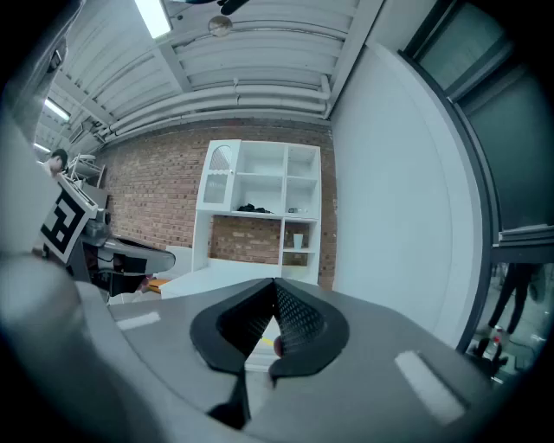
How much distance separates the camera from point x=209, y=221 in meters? Roughly 1.2 meters from the viewpoint.
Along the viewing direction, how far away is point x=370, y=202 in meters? 0.8 meters or so.
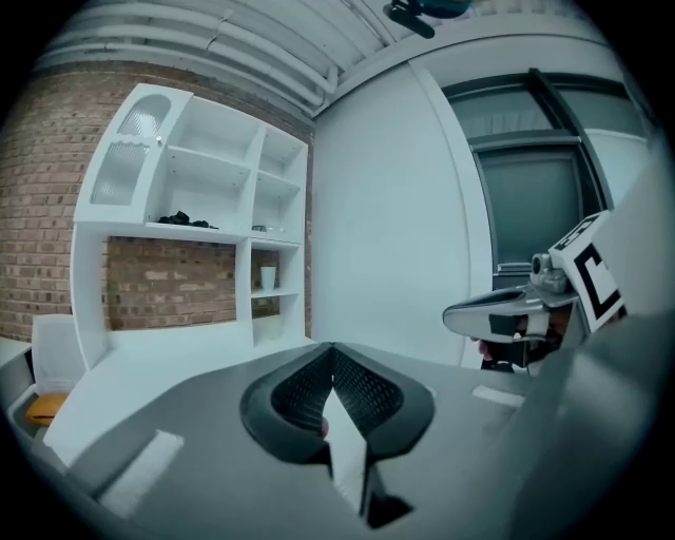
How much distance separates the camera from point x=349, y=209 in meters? Roughly 1.0 meters from the viewpoint.
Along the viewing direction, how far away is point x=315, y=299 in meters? 1.3 meters or so.
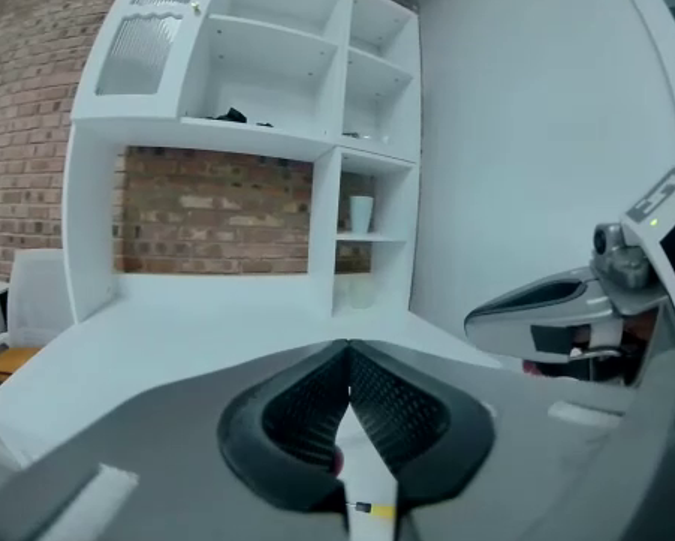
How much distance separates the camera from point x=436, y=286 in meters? Roughly 1.1 meters from the viewpoint.
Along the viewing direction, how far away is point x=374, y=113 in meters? 0.8 meters or so.
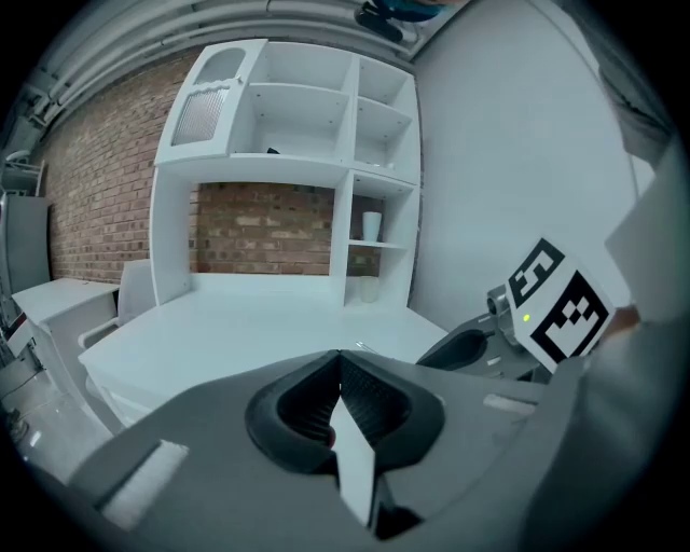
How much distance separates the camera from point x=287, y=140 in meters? Roughly 0.6 meters from the viewpoint.
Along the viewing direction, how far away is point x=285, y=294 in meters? 0.7 meters or so.
